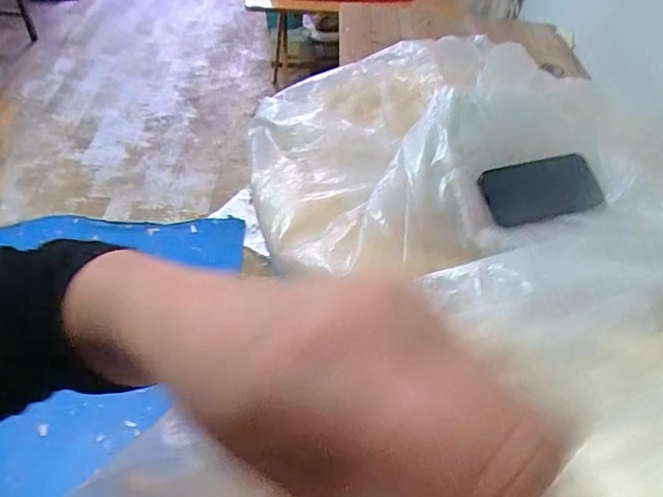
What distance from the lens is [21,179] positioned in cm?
189.9

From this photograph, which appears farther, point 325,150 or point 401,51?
point 401,51

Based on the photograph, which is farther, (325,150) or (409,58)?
(409,58)

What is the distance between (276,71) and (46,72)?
1.051m

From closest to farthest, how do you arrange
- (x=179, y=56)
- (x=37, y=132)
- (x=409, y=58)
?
(x=409, y=58) < (x=37, y=132) < (x=179, y=56)

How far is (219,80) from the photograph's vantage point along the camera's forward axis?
8.106 ft

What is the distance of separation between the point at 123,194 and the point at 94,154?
1.068 ft

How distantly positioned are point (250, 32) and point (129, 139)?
97.7 centimetres

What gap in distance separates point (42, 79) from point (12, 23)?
0.248 meters

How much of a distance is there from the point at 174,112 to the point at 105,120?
31.2 centimetres

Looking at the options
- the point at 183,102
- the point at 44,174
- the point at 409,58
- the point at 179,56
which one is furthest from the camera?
the point at 179,56

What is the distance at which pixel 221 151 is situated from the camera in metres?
2.191

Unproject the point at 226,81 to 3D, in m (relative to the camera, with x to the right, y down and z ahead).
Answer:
(-0.491, -0.784, 2.396)

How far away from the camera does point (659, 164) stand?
61.5 cm

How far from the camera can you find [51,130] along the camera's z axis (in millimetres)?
2065

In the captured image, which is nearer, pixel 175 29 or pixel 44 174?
pixel 44 174

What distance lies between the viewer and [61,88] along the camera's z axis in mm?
2294

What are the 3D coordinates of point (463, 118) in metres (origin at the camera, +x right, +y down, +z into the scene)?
(0.168, -0.166, 0.650)

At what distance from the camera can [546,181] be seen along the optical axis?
611 mm

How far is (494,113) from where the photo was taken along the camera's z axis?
654 mm

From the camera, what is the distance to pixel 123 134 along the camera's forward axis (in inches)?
81.70

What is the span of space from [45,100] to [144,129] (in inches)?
15.06

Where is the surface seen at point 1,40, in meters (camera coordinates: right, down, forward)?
(-1.422, -0.896, 2.197)
